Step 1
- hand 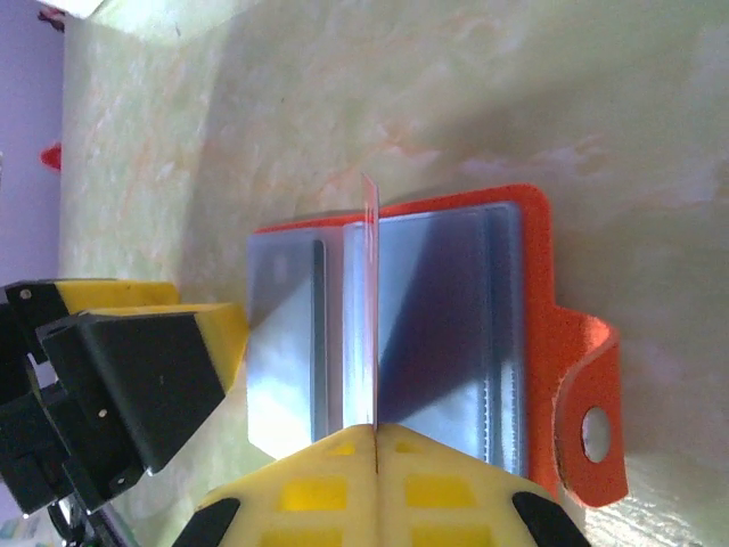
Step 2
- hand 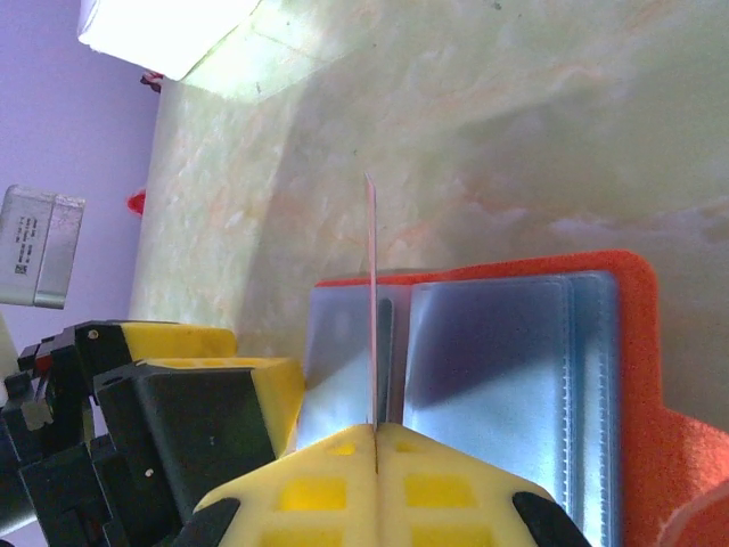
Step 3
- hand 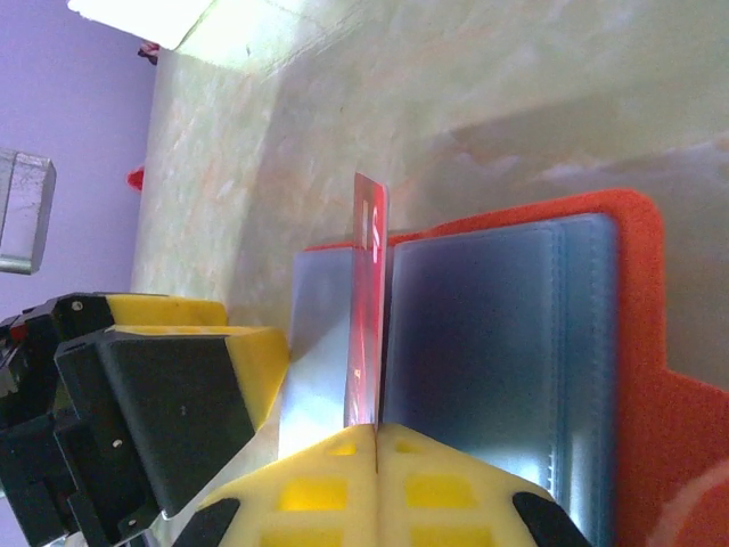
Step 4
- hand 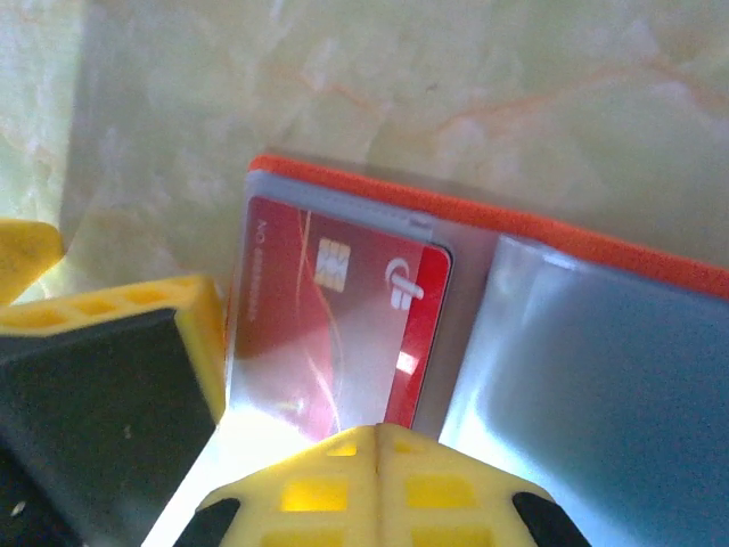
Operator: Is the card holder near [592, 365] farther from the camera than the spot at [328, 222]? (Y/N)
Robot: N
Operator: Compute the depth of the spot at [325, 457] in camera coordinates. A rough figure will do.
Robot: about 8 cm
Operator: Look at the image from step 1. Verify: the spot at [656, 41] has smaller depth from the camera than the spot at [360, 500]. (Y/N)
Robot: N
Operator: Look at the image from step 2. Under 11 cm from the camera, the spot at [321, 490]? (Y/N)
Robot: Y
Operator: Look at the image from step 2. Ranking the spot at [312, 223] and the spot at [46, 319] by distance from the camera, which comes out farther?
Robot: the spot at [46, 319]
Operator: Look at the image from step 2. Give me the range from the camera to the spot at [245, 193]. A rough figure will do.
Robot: about 29 cm
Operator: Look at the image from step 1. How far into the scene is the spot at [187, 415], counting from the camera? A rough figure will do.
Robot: about 16 cm
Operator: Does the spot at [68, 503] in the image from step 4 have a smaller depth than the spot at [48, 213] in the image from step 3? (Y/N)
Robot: Y
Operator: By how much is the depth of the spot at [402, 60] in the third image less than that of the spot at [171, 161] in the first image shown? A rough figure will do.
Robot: 13 cm
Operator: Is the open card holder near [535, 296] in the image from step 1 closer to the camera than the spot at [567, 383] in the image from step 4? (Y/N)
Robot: N
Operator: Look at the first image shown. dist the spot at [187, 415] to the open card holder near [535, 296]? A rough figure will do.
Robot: about 13 cm
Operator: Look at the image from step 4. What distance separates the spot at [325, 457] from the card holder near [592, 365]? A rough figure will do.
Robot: about 5 cm
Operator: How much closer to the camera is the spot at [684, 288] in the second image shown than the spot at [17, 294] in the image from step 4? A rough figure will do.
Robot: 8 cm
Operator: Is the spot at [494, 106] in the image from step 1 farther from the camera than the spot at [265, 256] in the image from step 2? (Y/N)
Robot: N
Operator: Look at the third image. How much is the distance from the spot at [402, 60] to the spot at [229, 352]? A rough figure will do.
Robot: about 12 cm
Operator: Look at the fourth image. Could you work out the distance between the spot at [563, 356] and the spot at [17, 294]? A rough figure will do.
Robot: about 20 cm
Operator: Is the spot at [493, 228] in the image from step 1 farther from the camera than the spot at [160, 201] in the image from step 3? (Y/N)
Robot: N
